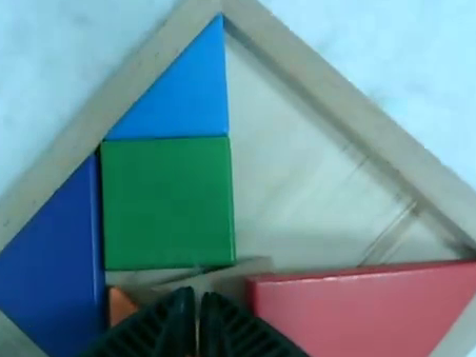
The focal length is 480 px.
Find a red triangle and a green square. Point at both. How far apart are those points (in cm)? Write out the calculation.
Red triangle: pixel (370, 322), depth ≈ 13.5 cm
Green square: pixel (166, 187), depth ≈ 14.2 cm
Offset across the image ≈ 7.0 cm
Depth offset = 14.2 - 13.5 = 0.7 cm
Total distance = √(offset across the image² + depth offset²) = √(7.0² + 0.7²) = 7.0 cm
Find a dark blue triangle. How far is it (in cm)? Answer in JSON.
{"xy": [44, 280], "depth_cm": 14.4}
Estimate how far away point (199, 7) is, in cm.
15.0
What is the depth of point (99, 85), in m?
0.155
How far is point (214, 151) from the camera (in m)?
0.143
